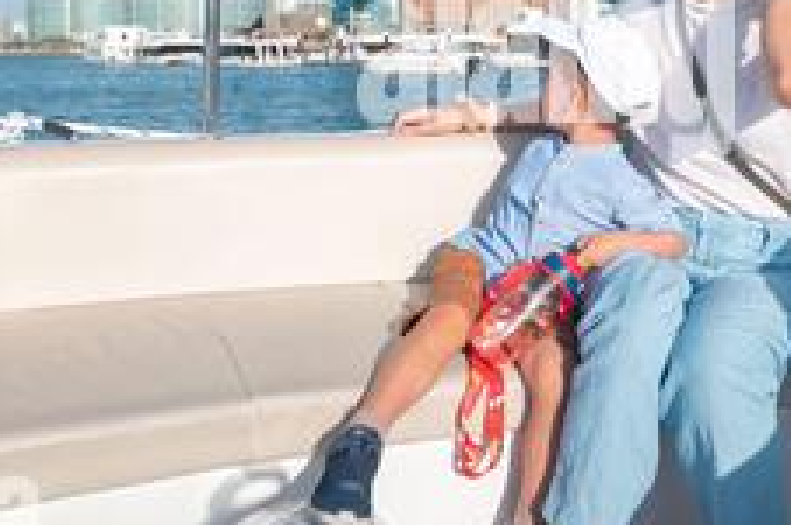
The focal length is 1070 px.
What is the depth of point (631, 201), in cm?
211.0
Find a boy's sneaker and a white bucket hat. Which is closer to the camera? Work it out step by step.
Boy's sneaker: at (348, 477), depth: about 159.1 cm
White bucket hat: at (607, 61), depth: about 217.3 cm
Depths: 159.1 < 217.3
Closer to the camera: boy's sneaker
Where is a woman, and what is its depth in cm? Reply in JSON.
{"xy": [733, 229], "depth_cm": 200.0}
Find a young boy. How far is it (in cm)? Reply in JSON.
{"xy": [526, 229], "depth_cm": 214.2}
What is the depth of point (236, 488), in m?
1.762
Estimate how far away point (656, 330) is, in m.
1.749
